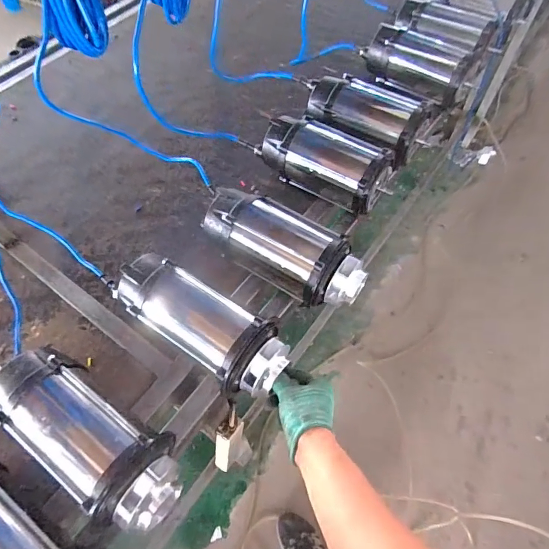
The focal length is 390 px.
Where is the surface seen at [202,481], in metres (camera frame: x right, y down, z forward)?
(-0.211, 0.603, 1.144)

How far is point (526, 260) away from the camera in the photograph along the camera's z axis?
1.768 m

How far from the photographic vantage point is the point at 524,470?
1.336 m

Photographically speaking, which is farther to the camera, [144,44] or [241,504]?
[241,504]

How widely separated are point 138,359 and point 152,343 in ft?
0.116

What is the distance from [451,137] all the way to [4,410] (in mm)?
2233

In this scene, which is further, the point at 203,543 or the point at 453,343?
the point at 453,343

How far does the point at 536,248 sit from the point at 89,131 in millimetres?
1810

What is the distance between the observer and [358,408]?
144.7cm

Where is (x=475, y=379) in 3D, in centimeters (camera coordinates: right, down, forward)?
(74.1, 38.7, 145.2)

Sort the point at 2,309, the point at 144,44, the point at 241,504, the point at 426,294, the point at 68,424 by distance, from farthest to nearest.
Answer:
1. the point at 426,294
2. the point at 241,504
3. the point at 144,44
4. the point at 2,309
5. the point at 68,424

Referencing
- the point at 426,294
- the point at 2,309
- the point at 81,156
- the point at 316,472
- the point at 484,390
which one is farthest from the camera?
the point at 426,294

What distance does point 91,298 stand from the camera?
0.752m

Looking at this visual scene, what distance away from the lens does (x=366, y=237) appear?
2154 millimetres

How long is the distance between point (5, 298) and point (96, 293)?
18.1 centimetres

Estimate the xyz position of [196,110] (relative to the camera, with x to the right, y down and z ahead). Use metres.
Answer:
(-0.209, -0.440, 1.057)

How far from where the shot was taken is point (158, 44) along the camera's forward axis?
1.150 metres

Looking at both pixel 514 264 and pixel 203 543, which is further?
pixel 514 264

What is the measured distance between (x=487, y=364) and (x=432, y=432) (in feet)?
1.160

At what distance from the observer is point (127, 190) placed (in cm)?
91.3

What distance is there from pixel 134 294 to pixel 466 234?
1630 mm

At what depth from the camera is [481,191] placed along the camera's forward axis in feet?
6.656

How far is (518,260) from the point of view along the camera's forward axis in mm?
1792
